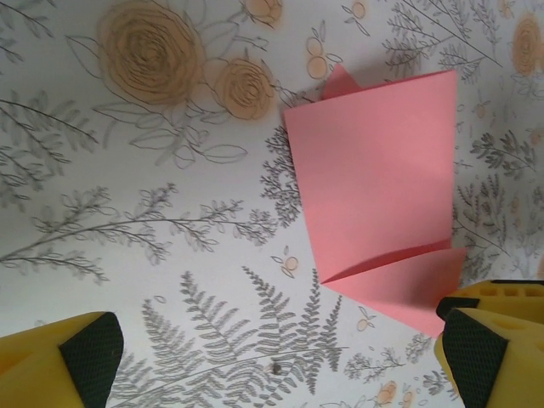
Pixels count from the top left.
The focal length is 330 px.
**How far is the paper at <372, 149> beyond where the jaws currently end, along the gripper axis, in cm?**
10.5 centimetres ahead.

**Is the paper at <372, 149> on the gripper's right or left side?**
Going by the photo, right.

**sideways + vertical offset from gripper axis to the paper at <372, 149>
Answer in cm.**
Move 5.1 centimetres to the right and 2.1 centimetres up.

